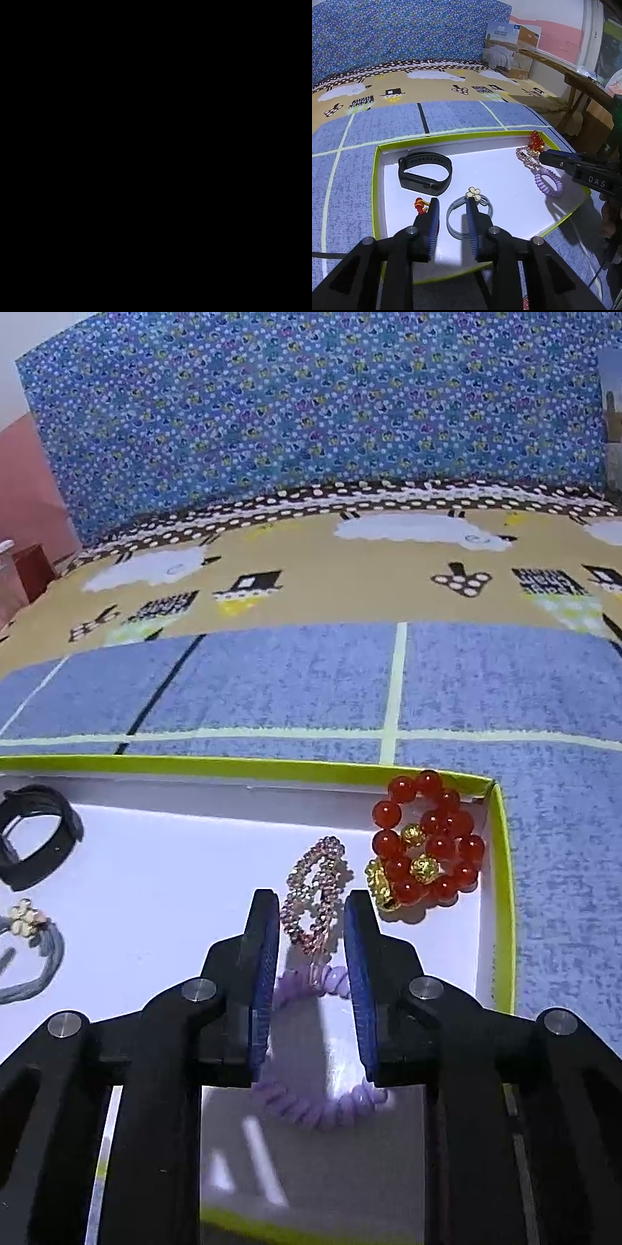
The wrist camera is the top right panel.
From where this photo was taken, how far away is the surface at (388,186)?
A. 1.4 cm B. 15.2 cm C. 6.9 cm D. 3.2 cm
B

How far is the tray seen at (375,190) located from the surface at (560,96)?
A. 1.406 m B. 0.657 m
A

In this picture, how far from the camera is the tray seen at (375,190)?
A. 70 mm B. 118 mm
B

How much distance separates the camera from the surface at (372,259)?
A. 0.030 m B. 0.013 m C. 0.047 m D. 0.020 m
C

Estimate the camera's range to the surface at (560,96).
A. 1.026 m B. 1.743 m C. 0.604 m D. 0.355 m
A

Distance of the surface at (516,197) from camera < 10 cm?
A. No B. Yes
A

